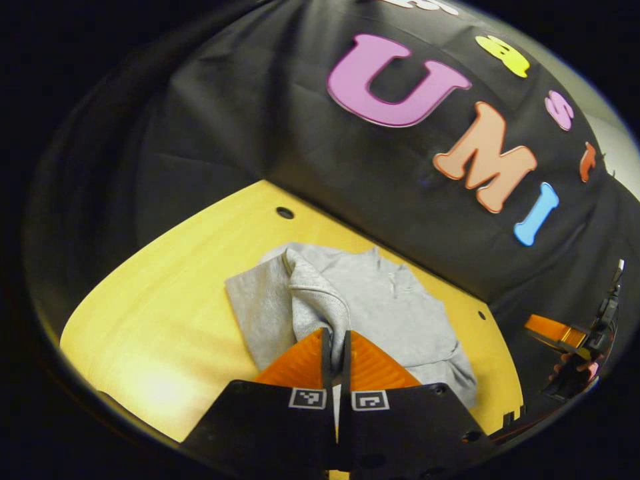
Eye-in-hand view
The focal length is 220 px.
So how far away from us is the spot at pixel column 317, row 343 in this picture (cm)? 11.1 cm.
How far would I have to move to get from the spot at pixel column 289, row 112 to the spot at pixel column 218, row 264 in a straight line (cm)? 45.8 cm.
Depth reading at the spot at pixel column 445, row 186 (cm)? 49.7 cm.
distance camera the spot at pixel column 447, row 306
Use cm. 52.8 cm.
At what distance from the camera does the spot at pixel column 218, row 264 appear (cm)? 32.4 cm.
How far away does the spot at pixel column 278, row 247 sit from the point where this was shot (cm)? 40.2 cm.
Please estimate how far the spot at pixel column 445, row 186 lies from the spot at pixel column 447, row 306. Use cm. 40.1 cm.
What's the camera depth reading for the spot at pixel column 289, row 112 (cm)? 46.9 cm.
